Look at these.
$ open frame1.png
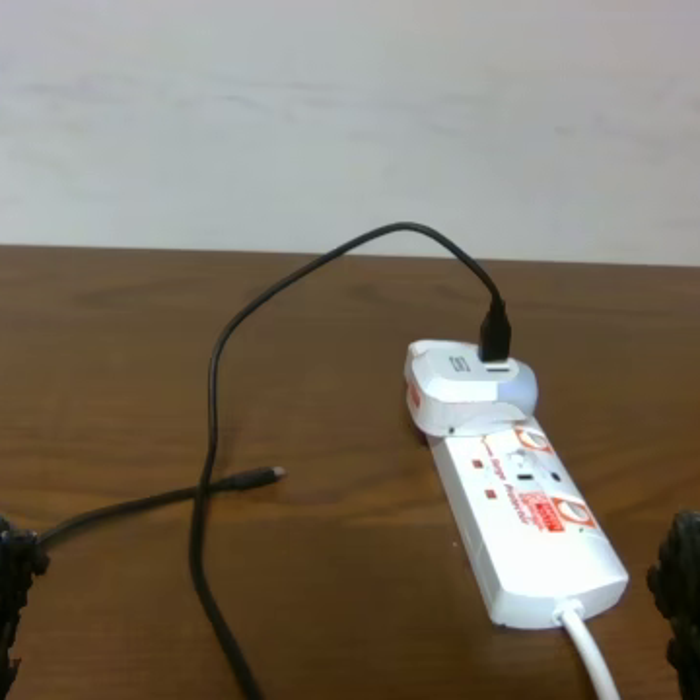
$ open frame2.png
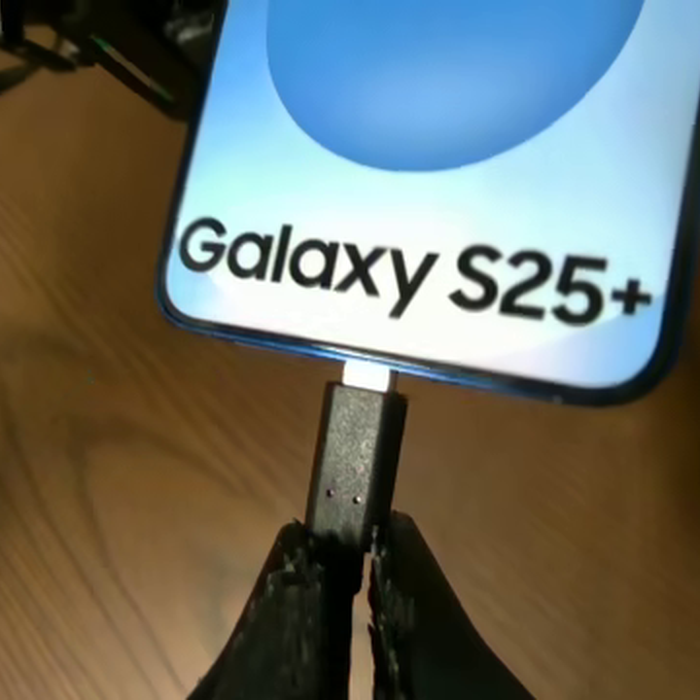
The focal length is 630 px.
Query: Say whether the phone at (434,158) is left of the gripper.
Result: No
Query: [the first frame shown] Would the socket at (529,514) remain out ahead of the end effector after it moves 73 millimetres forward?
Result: Yes
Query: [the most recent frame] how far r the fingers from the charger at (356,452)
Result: 23 millimetres from the fingertips.
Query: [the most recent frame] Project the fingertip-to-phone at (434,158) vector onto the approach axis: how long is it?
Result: Looks like 7 millimetres.
